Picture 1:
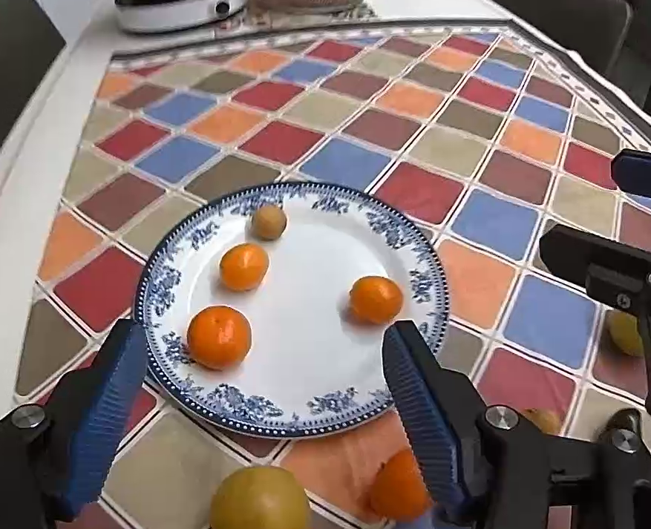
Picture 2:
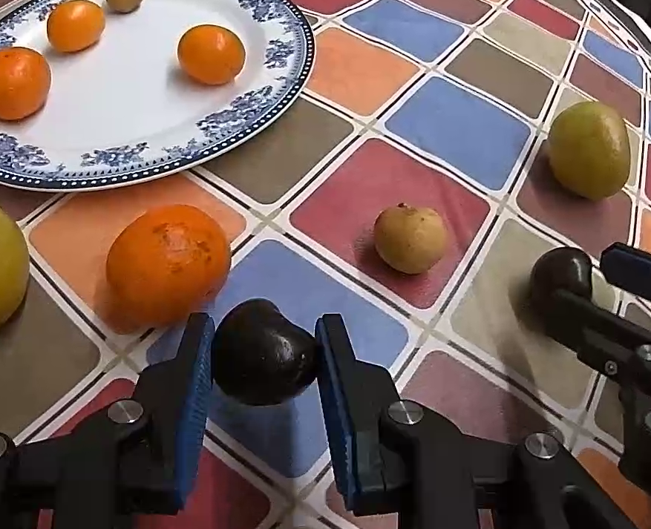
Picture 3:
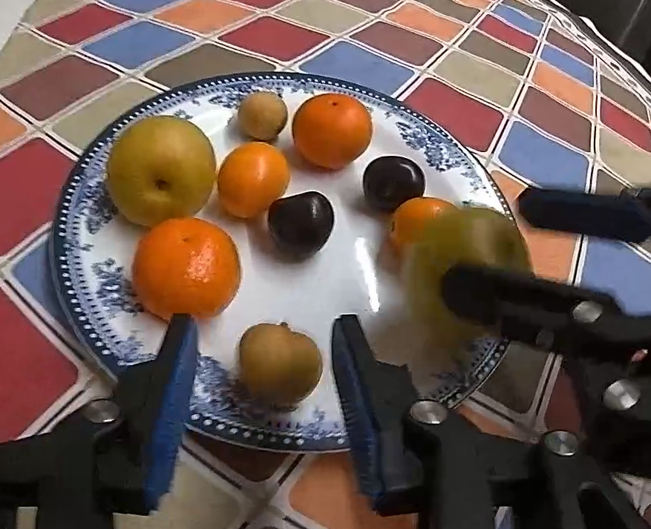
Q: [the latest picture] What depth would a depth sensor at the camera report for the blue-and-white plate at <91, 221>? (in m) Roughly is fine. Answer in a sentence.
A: Its depth is about 0.18 m.
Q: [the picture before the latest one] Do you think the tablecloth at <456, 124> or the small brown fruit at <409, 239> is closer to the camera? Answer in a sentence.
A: It looks like the small brown fruit is nearer.
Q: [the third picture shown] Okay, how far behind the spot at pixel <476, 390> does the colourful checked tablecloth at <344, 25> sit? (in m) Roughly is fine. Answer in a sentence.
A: I'd say 0.20 m.
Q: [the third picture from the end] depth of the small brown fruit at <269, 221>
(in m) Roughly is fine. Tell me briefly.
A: 0.35 m from the camera.
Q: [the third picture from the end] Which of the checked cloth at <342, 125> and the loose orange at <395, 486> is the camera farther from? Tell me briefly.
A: Farther: the checked cloth
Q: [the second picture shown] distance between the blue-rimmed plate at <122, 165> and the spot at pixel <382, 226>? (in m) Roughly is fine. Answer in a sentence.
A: My estimate is 0.11 m.
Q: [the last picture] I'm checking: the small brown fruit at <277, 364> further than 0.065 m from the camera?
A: yes
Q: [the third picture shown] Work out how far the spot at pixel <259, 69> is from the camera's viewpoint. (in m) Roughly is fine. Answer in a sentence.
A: It's 0.29 m away.
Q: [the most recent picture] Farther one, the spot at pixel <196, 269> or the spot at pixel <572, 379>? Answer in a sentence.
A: I think the spot at pixel <196, 269>.
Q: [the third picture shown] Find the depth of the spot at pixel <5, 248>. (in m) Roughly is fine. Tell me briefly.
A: 0.17 m from the camera.
